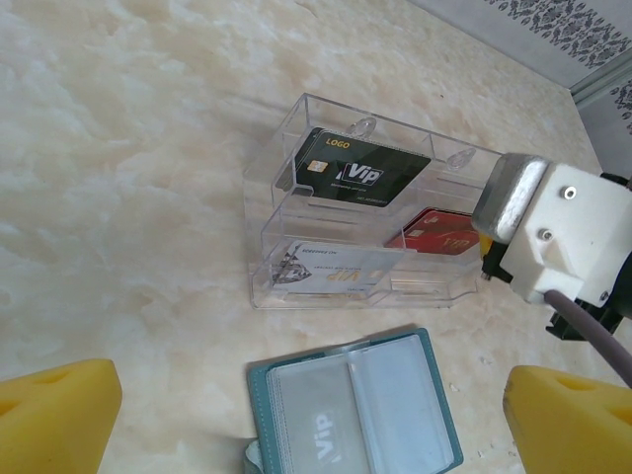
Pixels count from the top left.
Let me check the distance from pixel column 319, row 72 to the black card near column 355, row 170.
=> 188 millimetres
What distance separates pixel column 83, row 188 from the white card near column 331, row 272?
=> 165 millimetres
How far is the black card near column 355, row 170 from where the picture was taken?
=> 244 millimetres
What distance is the card marked Vip near column 326, row 439 from the camera at?
=> 243 millimetres
Does pixel column 335, row 149 or the white card near column 331, row 272 sit farther from the camera?
=> the white card near column 331, row 272
If I'm looking through this camera, how far away is the card holder near column 355, row 415?
=> 259 millimetres
From this vantage point, how far off is pixel column 614, row 408?
=> 70 millimetres
